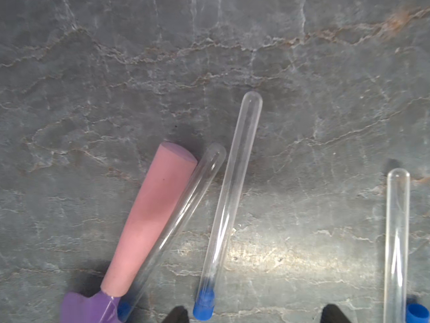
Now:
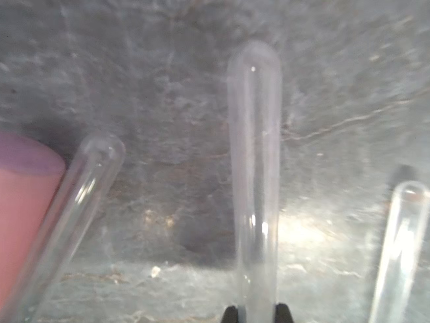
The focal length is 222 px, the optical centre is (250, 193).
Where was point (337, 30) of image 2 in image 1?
[338, 85]
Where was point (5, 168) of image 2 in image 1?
[181, 158]
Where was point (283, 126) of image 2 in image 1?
[311, 137]
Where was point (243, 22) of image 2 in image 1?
[288, 86]
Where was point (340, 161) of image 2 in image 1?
[347, 157]
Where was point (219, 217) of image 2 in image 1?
[273, 194]
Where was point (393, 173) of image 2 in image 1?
[384, 164]
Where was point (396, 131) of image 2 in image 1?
[382, 137]
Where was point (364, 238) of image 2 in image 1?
[371, 211]
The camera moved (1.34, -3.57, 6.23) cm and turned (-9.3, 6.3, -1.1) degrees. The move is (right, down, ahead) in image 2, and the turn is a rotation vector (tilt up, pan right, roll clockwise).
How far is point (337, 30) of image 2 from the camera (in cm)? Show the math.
In image 1: (338, 85)
Lens distortion: small, but non-square pixels can throw off triangulation
Estimated depth: about 8.0 cm
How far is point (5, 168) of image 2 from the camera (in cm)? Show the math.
In image 1: (181, 158)
Lens distortion: small
With the camera's turn undone = (181, 158) rotated by (9.3, -6.3, 1.1) degrees = (151, 116)
Parallax in x = 151 - 5 = 146 px
Pixels from centre = 151 - 250 = -99 px
Depth = (focal length * move right - pixels from centre * move ahead) / parallax = (222 * 1.34 - (-99) * 6.23) / 146 = (297.48 - (-616.77)) / 146 = 914.25 / 146 = 6.3 cm
